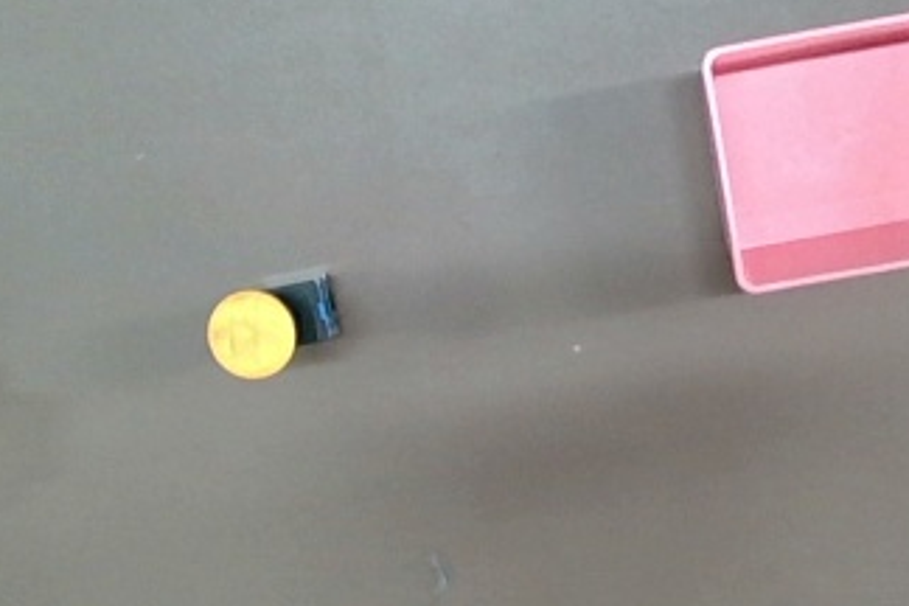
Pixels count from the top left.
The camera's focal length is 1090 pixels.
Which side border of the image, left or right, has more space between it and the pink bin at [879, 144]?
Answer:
left
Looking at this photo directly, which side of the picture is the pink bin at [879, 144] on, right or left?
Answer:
right
